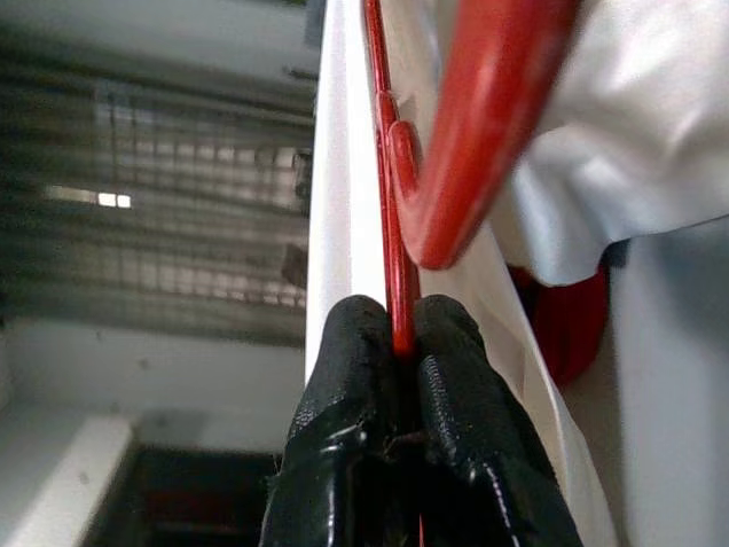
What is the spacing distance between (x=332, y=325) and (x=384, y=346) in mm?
13

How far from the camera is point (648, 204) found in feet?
0.605

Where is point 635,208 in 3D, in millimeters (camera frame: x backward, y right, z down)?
(-190, 111, -27)

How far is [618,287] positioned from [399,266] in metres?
0.185

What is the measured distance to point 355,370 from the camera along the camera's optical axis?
6.8 centimetres

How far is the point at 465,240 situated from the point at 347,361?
26 mm

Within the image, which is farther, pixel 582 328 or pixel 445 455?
pixel 582 328

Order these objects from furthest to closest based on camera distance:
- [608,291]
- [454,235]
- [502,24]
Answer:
[608,291] → [454,235] → [502,24]

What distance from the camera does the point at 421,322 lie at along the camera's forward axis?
80mm

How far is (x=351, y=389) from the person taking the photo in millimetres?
65

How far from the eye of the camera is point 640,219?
0.193m

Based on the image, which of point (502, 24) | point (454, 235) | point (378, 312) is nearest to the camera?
point (502, 24)

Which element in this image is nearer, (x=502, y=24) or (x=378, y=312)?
(x=502, y=24)

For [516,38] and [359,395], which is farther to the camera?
[359,395]

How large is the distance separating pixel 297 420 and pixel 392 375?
0.016 m

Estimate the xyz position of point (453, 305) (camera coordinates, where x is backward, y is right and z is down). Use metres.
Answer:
(-0.088, 0.017, 0.006)

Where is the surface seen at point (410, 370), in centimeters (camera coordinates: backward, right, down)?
(-7.5, 0.7, 1.6)

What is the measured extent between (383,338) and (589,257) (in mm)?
174

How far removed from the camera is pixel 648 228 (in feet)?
0.630

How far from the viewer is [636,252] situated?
21.6 centimetres

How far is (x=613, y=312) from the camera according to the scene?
0.747ft

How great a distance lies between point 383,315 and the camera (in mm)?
83
